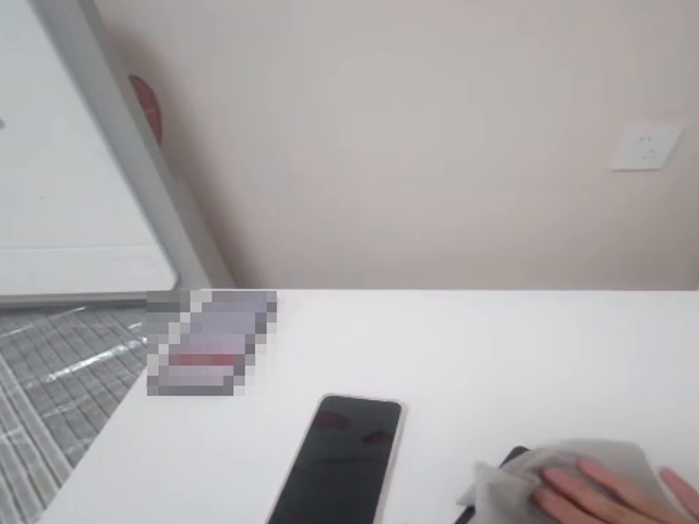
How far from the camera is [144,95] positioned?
737 millimetres

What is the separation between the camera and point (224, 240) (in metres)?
0.833

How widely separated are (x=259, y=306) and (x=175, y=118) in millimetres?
459

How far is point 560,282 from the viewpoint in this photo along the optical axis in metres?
0.859

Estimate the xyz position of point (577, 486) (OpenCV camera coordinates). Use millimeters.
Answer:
(148, 194, 264)

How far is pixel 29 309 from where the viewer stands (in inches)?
33.22

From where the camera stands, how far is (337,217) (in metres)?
0.832

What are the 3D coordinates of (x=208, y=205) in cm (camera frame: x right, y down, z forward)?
(-22.9, -11.9, 80.7)

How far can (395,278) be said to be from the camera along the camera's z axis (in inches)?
34.61

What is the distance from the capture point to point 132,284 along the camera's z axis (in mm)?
767

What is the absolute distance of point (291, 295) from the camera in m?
0.513

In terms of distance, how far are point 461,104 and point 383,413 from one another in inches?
25.82

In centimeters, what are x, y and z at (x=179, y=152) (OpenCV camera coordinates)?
(-26.2, -22.2, 78.3)

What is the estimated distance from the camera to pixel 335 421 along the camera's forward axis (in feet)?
1.136
